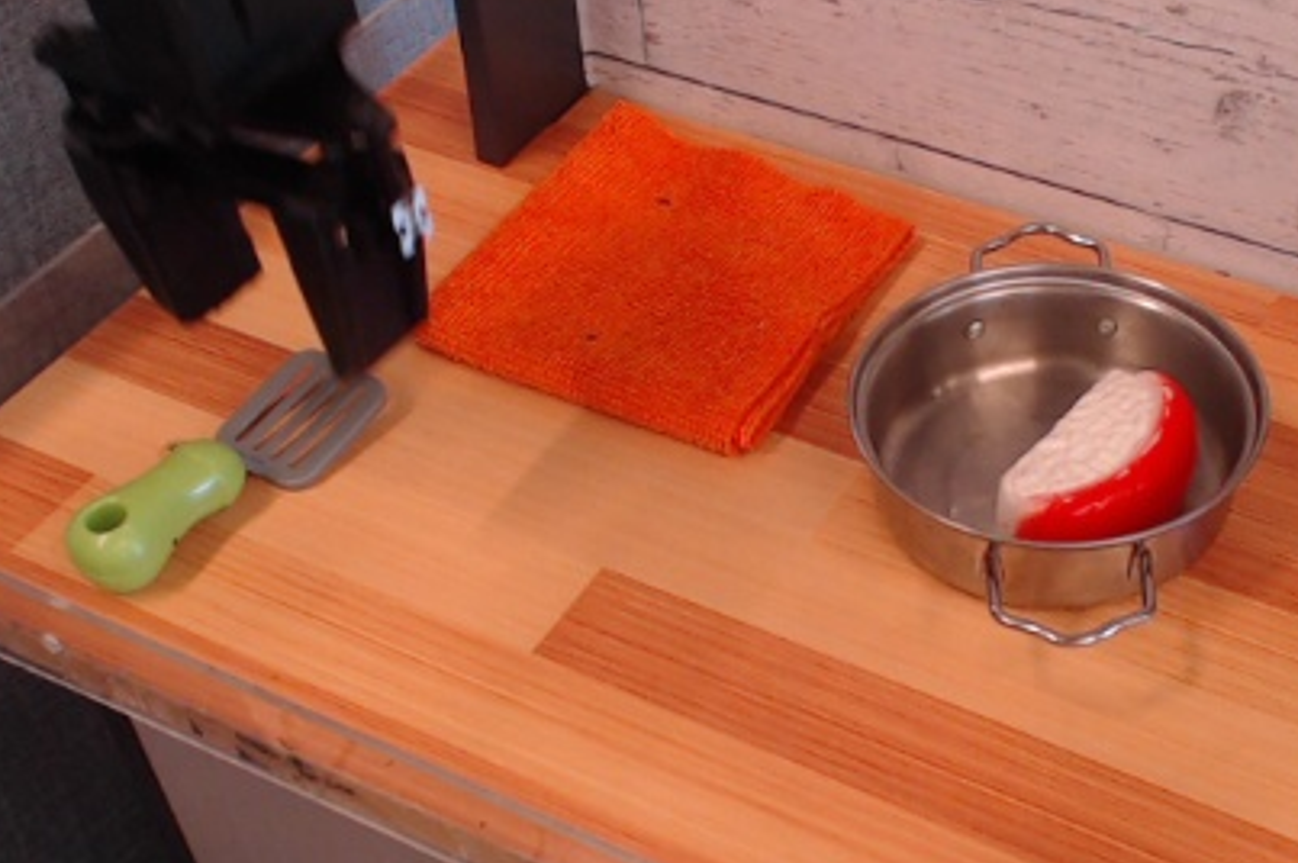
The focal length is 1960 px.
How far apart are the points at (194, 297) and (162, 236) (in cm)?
1.9
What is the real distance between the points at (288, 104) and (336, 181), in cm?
1.8
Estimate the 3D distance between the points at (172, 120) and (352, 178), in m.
0.040
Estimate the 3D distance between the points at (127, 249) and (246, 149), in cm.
4.8
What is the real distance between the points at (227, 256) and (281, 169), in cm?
6.0
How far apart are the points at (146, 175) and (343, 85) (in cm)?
6.7
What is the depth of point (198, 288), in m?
0.466
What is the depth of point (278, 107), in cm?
40.3
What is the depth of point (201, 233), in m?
0.462
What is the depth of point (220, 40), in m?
0.399
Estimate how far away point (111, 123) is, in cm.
43.6
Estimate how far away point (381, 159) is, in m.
0.400
